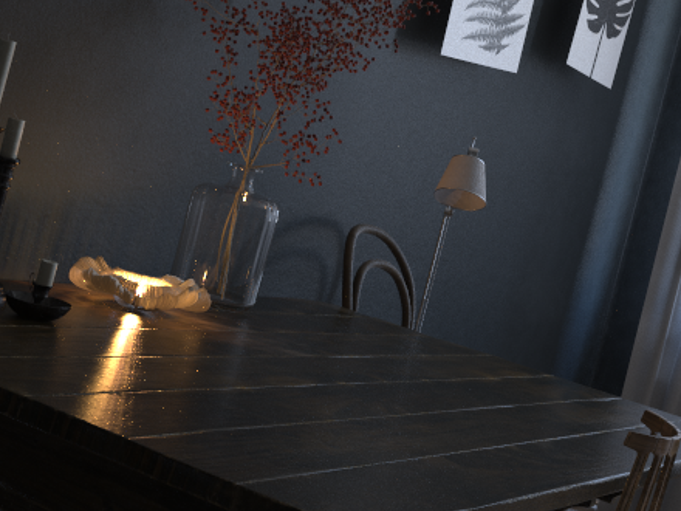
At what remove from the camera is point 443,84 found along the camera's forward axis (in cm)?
386

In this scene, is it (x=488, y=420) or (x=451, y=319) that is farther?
(x=451, y=319)

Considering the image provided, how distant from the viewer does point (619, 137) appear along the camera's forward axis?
5.04 m

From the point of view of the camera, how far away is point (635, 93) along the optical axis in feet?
16.6

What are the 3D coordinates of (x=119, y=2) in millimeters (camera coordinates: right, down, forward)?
(-432, -499, 2740)

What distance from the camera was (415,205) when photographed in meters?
3.91

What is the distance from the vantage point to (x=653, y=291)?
5094 millimetres

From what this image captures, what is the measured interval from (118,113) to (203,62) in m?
0.26

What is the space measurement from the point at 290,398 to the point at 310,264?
149 cm

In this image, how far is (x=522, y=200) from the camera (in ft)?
14.7

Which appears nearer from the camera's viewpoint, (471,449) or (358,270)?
(471,449)

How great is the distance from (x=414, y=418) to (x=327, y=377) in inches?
9.2

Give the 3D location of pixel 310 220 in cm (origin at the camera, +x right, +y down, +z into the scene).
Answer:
(-7, -9, 349)

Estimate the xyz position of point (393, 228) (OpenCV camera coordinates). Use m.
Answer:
(0.15, -0.08, 3.84)

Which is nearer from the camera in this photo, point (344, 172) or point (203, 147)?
point (203, 147)

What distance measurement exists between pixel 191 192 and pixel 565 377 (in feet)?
8.16

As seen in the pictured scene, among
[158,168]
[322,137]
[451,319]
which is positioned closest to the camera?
[158,168]

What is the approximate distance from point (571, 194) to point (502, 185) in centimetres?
56

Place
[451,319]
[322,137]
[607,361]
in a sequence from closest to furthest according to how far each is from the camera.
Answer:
1. [322,137]
2. [451,319]
3. [607,361]

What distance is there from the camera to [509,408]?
2.46 m

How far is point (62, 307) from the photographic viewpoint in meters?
2.24

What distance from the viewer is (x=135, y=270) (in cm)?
299

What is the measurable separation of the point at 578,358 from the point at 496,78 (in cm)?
153
